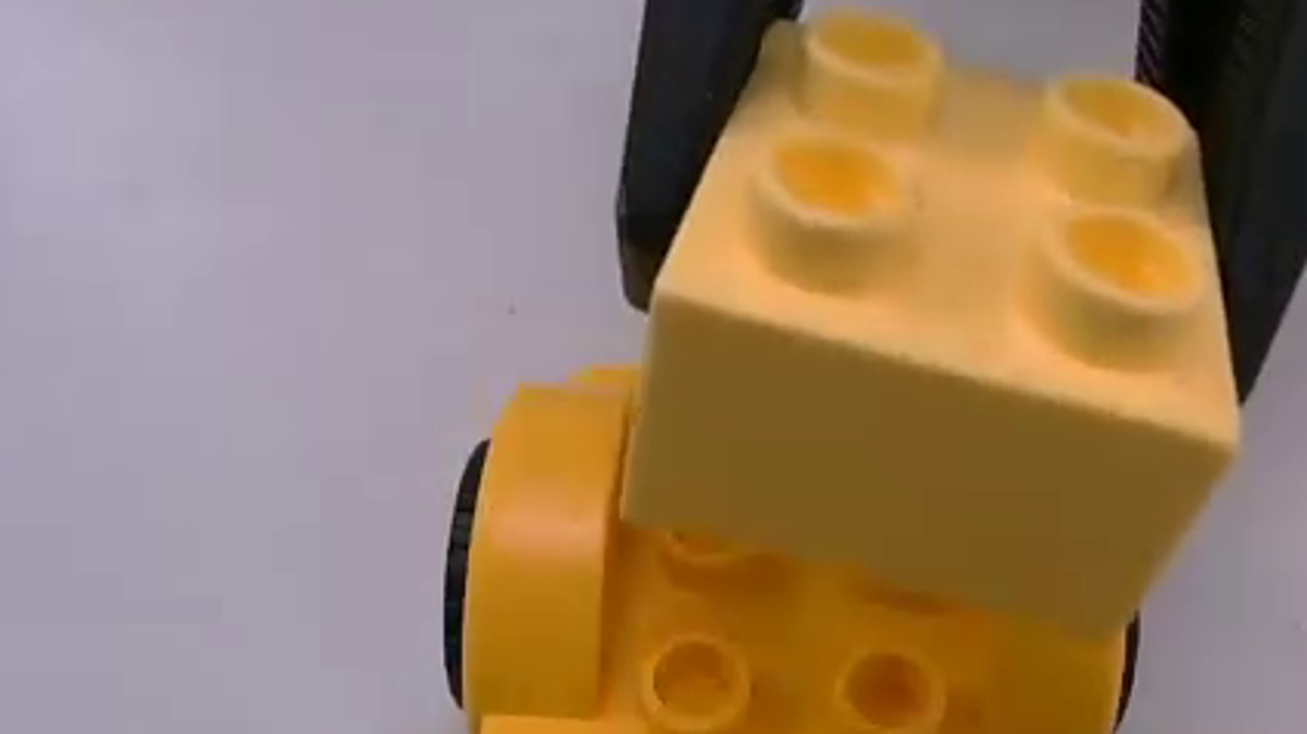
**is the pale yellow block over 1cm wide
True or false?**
true

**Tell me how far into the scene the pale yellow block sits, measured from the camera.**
roughly 6.7cm

